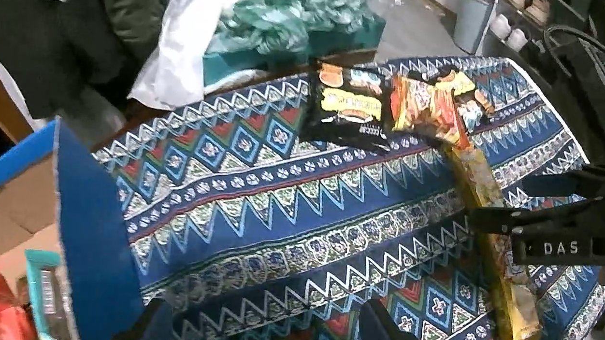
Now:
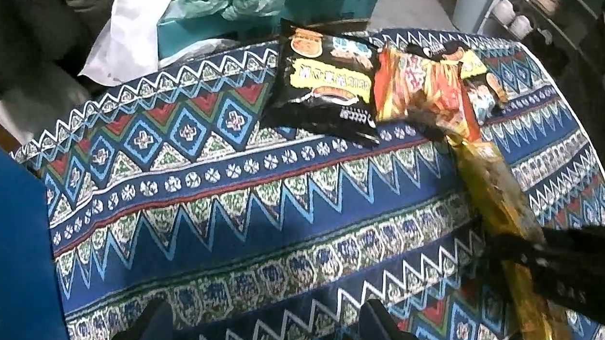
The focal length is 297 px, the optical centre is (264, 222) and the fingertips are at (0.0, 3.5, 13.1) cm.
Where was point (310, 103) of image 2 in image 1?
[337, 122]
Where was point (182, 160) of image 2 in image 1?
[243, 165]
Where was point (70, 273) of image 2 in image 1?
[147, 254]
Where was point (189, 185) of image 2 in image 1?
[250, 183]
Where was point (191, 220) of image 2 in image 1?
[254, 208]
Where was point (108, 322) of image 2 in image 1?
[188, 287]
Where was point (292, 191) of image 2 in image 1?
[327, 188]
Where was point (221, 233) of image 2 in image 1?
[278, 218]
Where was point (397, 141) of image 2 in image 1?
[404, 149]
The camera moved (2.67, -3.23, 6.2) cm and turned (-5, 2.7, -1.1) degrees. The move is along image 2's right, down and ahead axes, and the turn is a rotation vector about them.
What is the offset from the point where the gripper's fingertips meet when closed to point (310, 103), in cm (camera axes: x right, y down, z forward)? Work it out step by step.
Same point in image 1: (337, 122)
Lens distortion: too large to triangulate
Depth by eye: about 19.6 cm
Right of the camera: about 3.3 cm
Down from the camera: about -8.4 cm
Offset = (right, down, depth) - fingertips = (3.3, -8.4, 19.6) - (0.0, 3.5, 13.1) = (3.3, -11.9, 6.5) cm
Is that point where the fingertips would close? no
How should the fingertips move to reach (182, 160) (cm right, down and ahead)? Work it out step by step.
Same point in image 1: (243, 165)
Lens distortion: small
Without the rotation = (243, 165) rotated by (5, -2.7, 1.1) degrees = (230, 137)
Disparity in x = 230 - 182 = 48 px
Pixels from centre = 230 - 264 = -34 px
Depth = (focal length * move right - pixels from centre * move ahead) / disparity = (297 * 2.67 - (-34) * 6.2) / 48 = (792.99 - (-210.8)) / 48 = 1003.79 / 48 = 20.9 cm
Right of the camera: about -5.9 cm
Down from the camera: about -4.6 cm
Offset = (right, down, depth) - fingertips = (-5.9, -4.6, 20.9) - (0.0, 3.5, 13.1) = (-5.9, -8.1, 7.8) cm
Is that point where the fingertips would close? no
